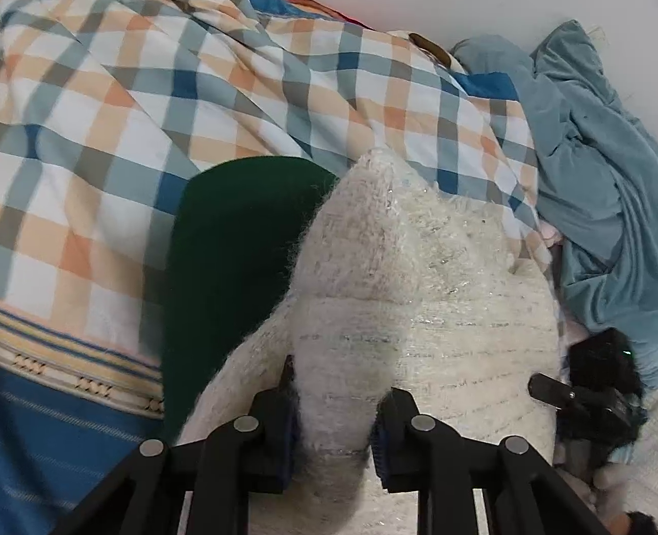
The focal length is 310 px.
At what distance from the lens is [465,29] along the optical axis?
41.7 centimetres

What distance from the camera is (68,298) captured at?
118 millimetres

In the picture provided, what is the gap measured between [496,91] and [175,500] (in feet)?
1.703

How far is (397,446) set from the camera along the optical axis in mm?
73

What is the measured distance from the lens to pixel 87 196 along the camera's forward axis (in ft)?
0.433

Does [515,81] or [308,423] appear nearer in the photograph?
[308,423]

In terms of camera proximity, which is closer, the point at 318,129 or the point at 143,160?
the point at 143,160

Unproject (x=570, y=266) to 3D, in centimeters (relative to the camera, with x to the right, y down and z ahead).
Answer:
(40.2, -0.7, 41.1)

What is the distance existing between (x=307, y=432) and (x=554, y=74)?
2.211 feet

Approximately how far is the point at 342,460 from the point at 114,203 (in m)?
0.167

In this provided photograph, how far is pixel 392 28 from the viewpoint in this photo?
0.435 metres

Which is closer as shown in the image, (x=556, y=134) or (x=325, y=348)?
(x=325, y=348)

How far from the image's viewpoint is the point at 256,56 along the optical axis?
22.9cm

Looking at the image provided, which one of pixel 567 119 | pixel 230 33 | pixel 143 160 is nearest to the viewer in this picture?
pixel 143 160

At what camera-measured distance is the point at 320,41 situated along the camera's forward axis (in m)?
0.280

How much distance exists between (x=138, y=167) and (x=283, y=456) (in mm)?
169

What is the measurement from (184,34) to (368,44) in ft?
0.666

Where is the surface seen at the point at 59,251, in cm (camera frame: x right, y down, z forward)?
(-13.8, -1.0, 11.7)

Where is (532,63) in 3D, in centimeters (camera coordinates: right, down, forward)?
(35.5, -36.3, 37.5)

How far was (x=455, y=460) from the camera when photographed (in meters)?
0.060

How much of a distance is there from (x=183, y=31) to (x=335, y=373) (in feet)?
0.943

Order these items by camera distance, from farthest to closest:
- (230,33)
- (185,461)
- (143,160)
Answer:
(230,33)
(143,160)
(185,461)

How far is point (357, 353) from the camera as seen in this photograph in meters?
0.094
